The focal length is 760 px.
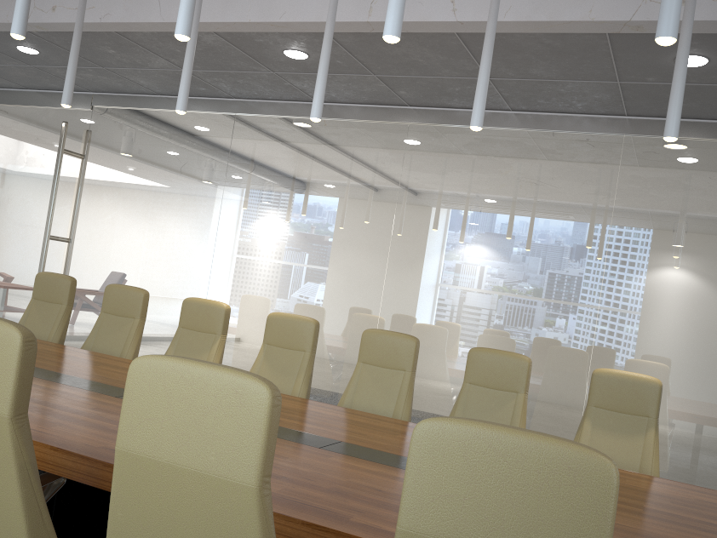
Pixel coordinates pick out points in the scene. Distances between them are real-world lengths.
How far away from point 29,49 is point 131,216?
206 cm

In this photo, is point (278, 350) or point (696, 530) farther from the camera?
point (278, 350)

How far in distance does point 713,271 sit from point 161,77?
550cm

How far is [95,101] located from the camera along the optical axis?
8.92 meters

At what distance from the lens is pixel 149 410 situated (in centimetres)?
190

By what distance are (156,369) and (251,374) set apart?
264 mm

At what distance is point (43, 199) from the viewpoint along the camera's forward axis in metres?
9.15

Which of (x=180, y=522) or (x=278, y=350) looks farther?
(x=278, y=350)

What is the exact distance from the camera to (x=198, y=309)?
236 inches

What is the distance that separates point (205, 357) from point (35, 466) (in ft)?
12.2

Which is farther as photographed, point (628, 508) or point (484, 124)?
point (484, 124)

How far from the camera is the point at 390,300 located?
7.27 meters

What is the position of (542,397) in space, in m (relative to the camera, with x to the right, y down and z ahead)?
(1.62, 1.14, 6.63)

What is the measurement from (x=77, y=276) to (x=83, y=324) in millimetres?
578

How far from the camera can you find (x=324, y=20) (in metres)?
5.35

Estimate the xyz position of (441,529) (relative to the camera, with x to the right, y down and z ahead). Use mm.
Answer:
(175, 551, 1585)

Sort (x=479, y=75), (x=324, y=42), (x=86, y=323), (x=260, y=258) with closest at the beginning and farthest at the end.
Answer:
(x=479, y=75) < (x=324, y=42) < (x=260, y=258) < (x=86, y=323)

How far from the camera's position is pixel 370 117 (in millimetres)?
7502

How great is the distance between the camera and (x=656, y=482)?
3947 millimetres

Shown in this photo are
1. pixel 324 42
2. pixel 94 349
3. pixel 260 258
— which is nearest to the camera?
pixel 324 42

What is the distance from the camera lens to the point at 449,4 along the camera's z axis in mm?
4985

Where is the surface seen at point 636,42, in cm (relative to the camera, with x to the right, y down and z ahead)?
(178, -146, 487)

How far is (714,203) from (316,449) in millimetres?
4396
